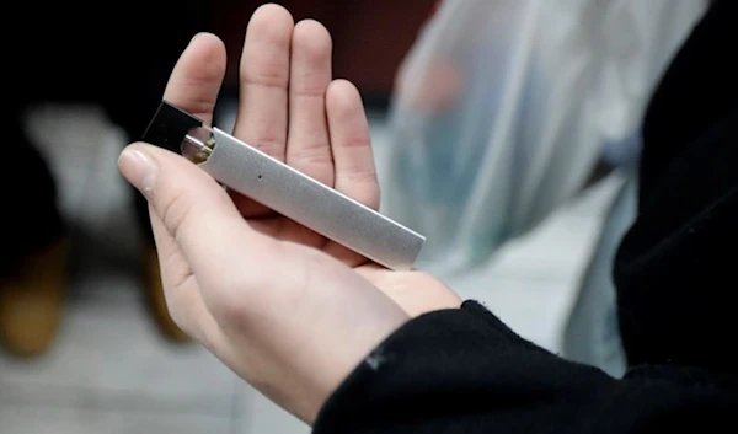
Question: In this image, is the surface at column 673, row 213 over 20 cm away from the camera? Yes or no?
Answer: Yes.

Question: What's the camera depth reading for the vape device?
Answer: Around 38.5 cm.

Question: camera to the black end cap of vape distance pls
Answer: Around 37.6 cm.

